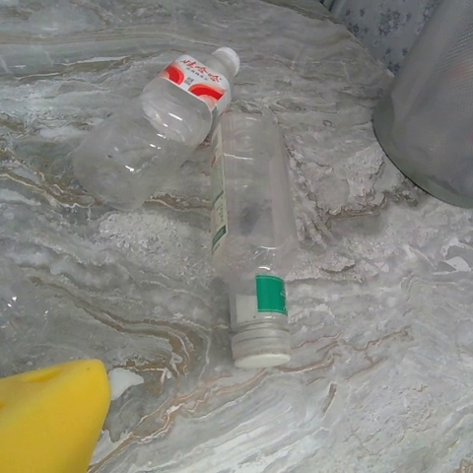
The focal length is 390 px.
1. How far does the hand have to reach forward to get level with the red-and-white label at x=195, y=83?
11.7 in.
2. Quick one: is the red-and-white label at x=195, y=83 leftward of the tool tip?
Yes.
